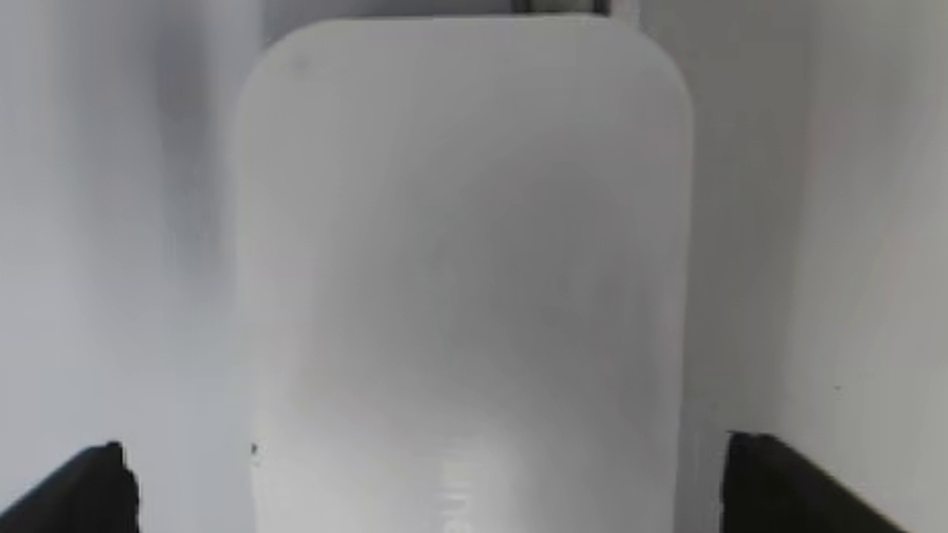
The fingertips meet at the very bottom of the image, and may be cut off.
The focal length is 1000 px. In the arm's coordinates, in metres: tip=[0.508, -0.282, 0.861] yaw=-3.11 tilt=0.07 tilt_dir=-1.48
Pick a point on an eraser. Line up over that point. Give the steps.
Eraser: at (464, 399)
Where the gripper would land: (425, 417)
Offset right in the picture ≈ 0.005 m
Offset up in the picture ≈ 0.003 m
Picture right, in the arm's axes = (cos(yaw), sin(yaw)) = (cos(-3.11), sin(-3.11)) = (-1.000, -0.032)
Picture up, in the arm's axes = (-sin(yaw), cos(yaw)) = (0.032, -1.000)
Move = offset right × picture right + offset up × picture up = 0.005 × (-1.000, -0.032) + 0.003 × (0.032, -1.000) = (-0.005, -0.003) m
New position = tip + move = (0.508, -0.282) + (-0.005, -0.003) = (0.503, -0.285) m
Distance to move = √((-0.005)² + (-0.003)²) = 0.006 m
Already lined up (within 0.02 m)? 0.006 < 0.02, so yes
